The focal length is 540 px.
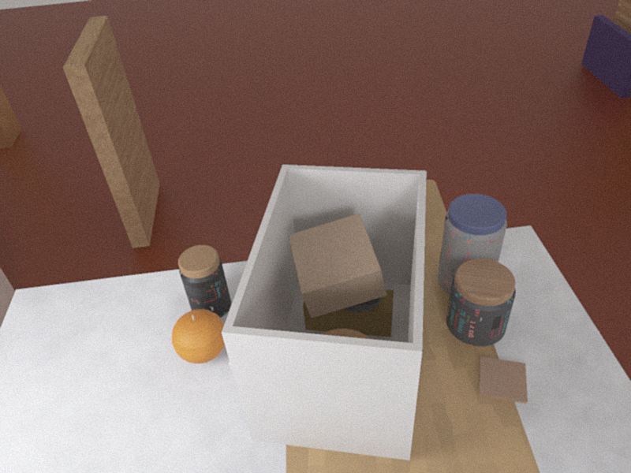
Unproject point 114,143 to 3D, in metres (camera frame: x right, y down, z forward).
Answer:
(-0.707, -0.326, 1.918)

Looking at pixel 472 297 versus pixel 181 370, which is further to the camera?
pixel 181 370

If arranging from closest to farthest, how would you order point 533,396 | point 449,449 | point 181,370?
point 449,449
point 533,396
point 181,370

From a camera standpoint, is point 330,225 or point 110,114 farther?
point 110,114

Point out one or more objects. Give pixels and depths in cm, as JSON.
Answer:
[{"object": "jar", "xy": [470, 234], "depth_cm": 76.4}, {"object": "tile", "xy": [502, 380], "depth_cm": 73.5}]

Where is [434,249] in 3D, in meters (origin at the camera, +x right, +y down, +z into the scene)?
(0.206, 0.022, 0.940)

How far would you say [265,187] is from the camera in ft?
8.130

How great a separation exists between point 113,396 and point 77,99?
4.311 ft

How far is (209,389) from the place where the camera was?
758 millimetres

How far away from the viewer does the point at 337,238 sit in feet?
2.376

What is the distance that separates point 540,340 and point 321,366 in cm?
38.8

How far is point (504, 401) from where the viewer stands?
71.7 centimetres

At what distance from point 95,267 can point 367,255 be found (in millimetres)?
1732

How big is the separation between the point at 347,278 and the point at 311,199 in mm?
166

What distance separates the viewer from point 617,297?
6.149 ft

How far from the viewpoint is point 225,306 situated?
84.4 centimetres

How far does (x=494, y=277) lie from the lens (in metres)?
0.743

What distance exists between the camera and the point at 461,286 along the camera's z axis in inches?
28.96
